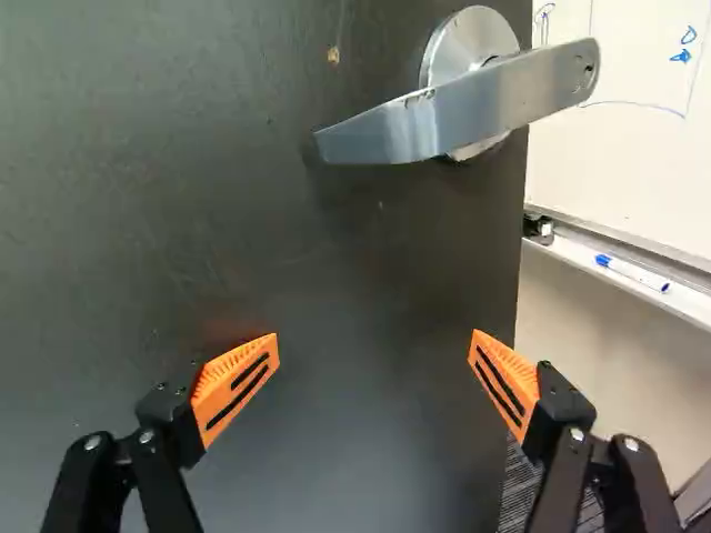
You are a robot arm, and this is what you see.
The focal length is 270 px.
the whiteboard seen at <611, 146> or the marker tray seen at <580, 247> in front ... the whiteboard
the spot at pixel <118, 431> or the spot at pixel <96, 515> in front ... the spot at pixel <96, 515>
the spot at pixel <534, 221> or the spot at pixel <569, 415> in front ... the spot at pixel <569, 415>
